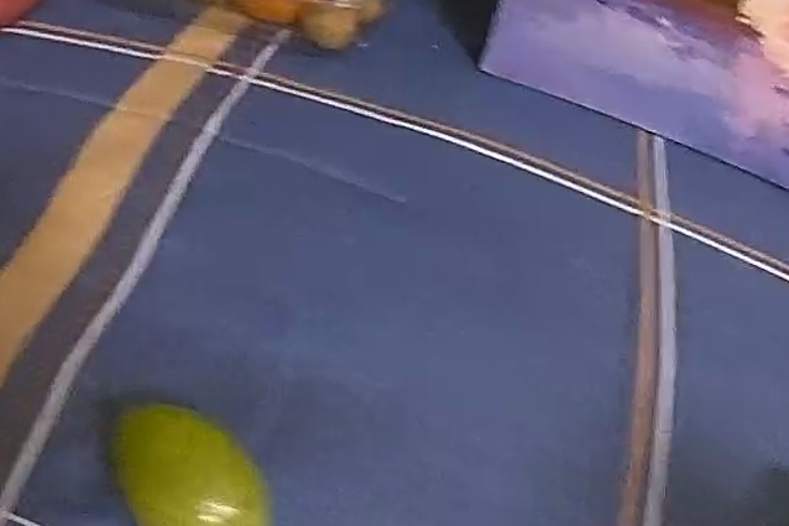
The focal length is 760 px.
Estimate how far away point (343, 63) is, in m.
0.35
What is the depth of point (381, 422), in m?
0.25
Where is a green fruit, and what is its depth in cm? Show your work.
Location: (194, 490)
Edges: (132, 512), (242, 450)
Size in the image = √((242 - 132)² + (512 - 450)²) = 126 px
Physical size ≈ 3.5 cm
Distance from the camera = focal length × physical size / size in the image = 760 × 3.5 / 126 = 21.1 cm
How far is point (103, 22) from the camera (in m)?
0.35
